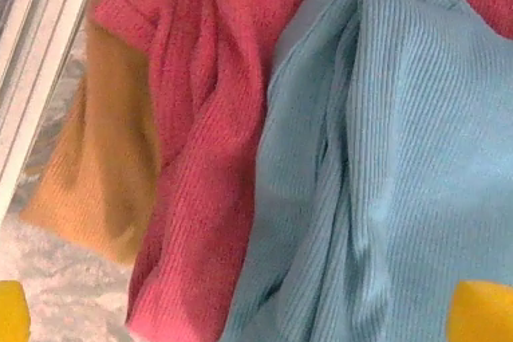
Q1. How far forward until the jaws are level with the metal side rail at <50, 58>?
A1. 18.4 cm

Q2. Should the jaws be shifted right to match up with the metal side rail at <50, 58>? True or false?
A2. false

